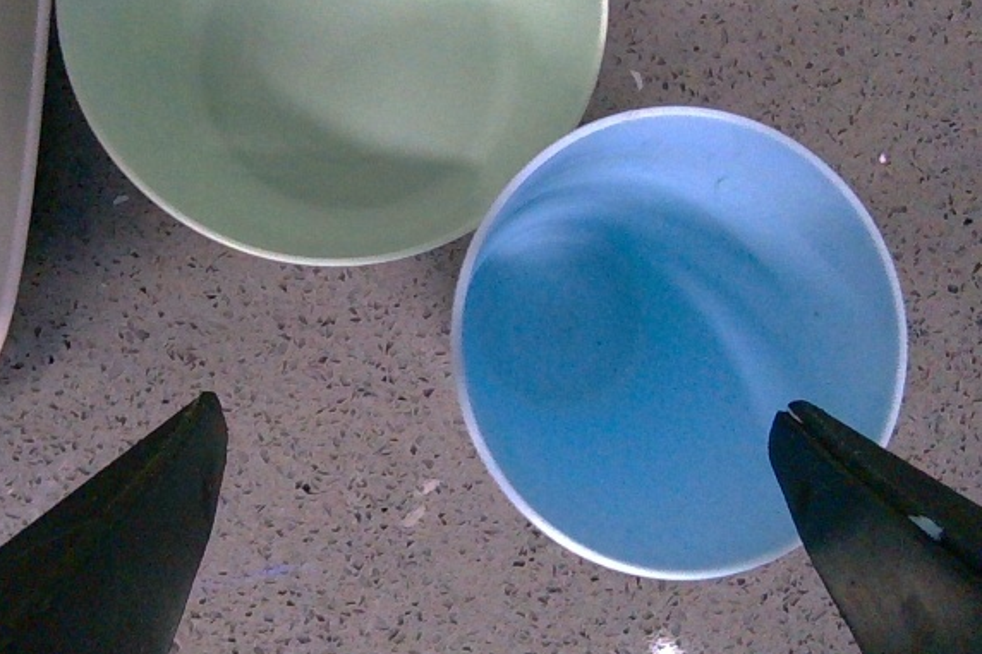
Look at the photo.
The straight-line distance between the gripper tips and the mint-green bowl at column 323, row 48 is 5.0 in.
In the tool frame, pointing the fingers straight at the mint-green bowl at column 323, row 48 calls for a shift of 1.5 in to the left and 1.2 in up.
